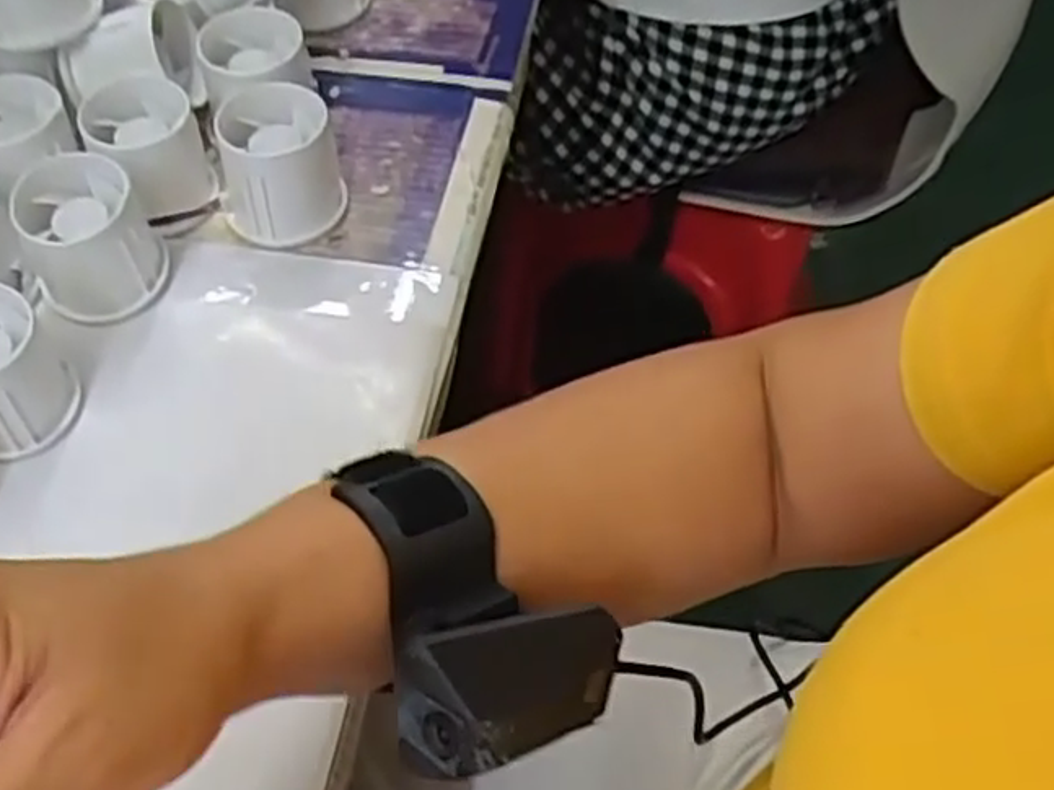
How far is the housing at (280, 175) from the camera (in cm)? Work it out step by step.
Endpoints: (280, 81), (280, 248)
Real span ≈ 7.7 cm
Apparent span = 248 - 81 = 167 px
Focal length ≈ 1050 px
Depth = focal length · real span / apparent span = 1050 · 7.7 / 167 = 48.4 cm
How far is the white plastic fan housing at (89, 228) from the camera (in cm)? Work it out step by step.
Endpoints: (42, 158), (131, 316)
Real span ≈ 8.0 cm
Apparent span = √((131 - 42)² + (316 - 158)²) = 181 px
Depth = focal length · real span / apparent span = 1050 · 8.0 / 181 = 46.4 cm
